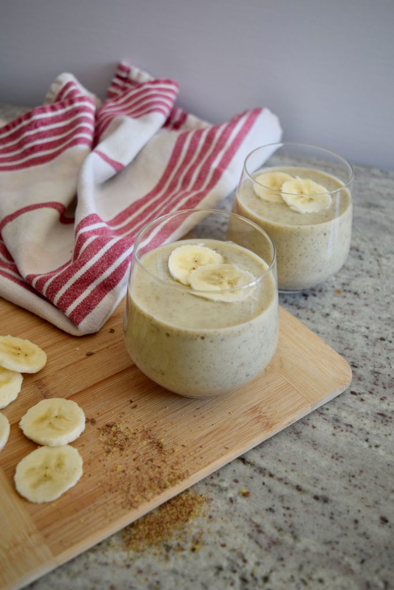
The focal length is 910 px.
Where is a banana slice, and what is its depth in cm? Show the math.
Position in the image: (48, 473)
Edges: (17, 489), (80, 456)
Size in the image = sqrt((80 - 17)^2 + (489 - 456)^2) = 71 px
Actual size: about 3.6 cm
Depth = focal length * actual size / size in the image = 910 * 3.6 / 71 = 46.1 cm
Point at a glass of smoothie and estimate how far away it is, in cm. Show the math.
Position in the image: (201, 301)
Edges: (201, 395), (203, 210)
Size in the image = sqrt((203 - 201)^2 + (395 - 210)^2) = 185 px
Actual size: about 9.9 cm
Depth = focal length * actual size / size in the image = 910 * 9.9 / 185 = 48.7 cm
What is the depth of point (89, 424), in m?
0.490
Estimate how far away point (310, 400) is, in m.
0.507
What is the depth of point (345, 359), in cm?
54.0
